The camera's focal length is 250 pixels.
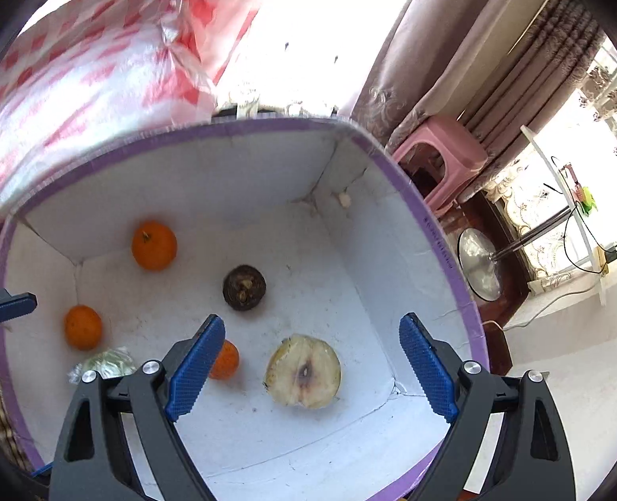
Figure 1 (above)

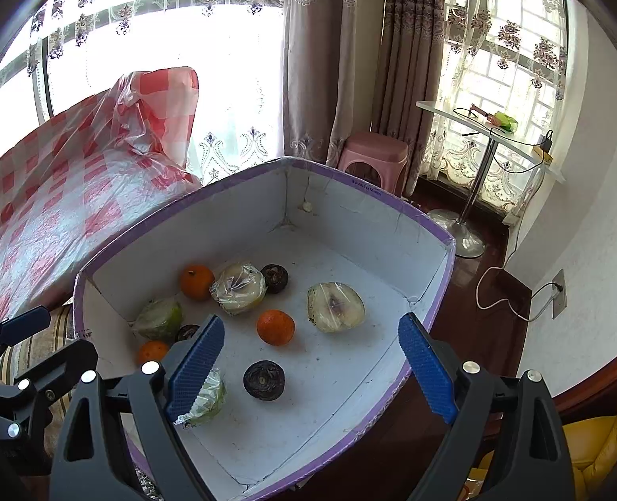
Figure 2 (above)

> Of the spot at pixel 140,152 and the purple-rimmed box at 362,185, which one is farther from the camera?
Farther: the spot at pixel 140,152
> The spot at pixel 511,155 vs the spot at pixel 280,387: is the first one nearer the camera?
No
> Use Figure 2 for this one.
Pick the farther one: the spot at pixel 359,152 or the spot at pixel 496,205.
My answer is the spot at pixel 496,205.
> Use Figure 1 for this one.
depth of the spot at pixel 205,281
21.0 cm, roughly.
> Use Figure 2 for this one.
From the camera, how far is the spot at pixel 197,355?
8.0 cm, roughly.
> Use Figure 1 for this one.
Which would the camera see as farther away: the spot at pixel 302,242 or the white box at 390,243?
It would be the spot at pixel 302,242.
